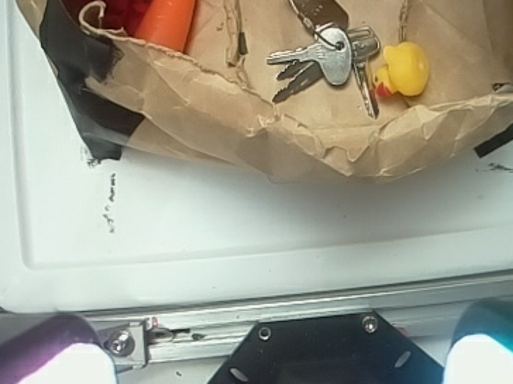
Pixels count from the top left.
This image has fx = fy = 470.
(1) Would a ruler show the little yellow duck as wider than 0.6 inches?
Solution: yes
(2) In three-dimensional space, how far apart are the carrot near <164, 26> and the little yellow duck near <402, 75>?
Solution: That's roughly 5.4 inches.
(3) Depth estimate for the carrot, please.
Solution: Its depth is about 10.4 inches.
